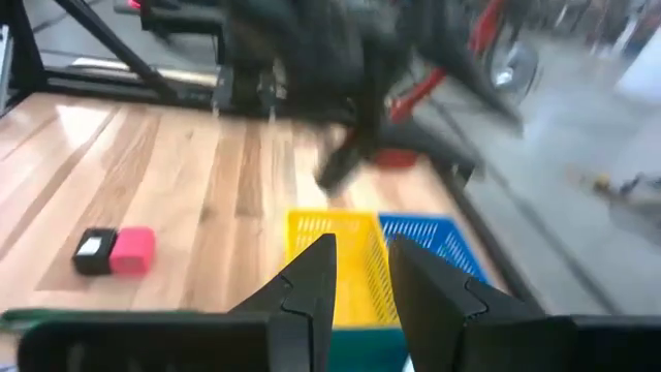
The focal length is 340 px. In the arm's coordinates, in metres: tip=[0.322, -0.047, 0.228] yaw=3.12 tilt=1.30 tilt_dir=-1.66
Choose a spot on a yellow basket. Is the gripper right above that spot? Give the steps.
Yellow basket: at (356, 271)
Going straight down, the gripper lands: below the image
Error right in the image: about 0.077 m
Error up in the image: about 0.195 m
Image right, in the arm's axes = (cos(yaw), sin(yaw)) = (cos(3.12), sin(3.12)) = (-1.000, 0.022)
Image up, in the arm's axes = (-sin(yaw), cos(yaw)) = (-0.022, -1.000)
Move = error right * image right + error up * image up = 0.077 * (-1.000, 0.022) + 0.195 * (-0.022, -1.000) = (-0.081, -0.193) m
New position = tip + move = (0.322, -0.047) + (-0.081, -0.193) = (0.241, -0.240) m
Distance to move = sqrt((-0.081)^2 + (-0.193)^2) = 0.209 m
Lined up (within 0.02 m)? 0.209 >= 0.02, so no
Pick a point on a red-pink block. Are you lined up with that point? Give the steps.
Red-pink block: at (116, 249)
Going straight down, the gripper lands: below the image
Error right in the image: about -0.181 m
Error up in the image: about 0.155 m
Image right, in the arm's axes = (cos(yaw), sin(yaw)) = (cos(3.12), sin(3.12)) = (-1.000, 0.022)
Image up, in the arm's axes = (-sin(yaw), cos(yaw)) = (-0.022, -1.000)
Move = error right * image right + error up * image up = -0.181 * (-1.000, 0.022) + 0.155 * (-0.022, -1.000) = (0.178, -0.159) m
New position = tip + move = (0.322, -0.047) + (0.178, -0.159) = (0.500, -0.206) m
Distance to move = sqrt(0.178^2 + (-0.159)^2) = 0.239 m
Lined up (within 0.02 m)? 0.239 >= 0.02, so no
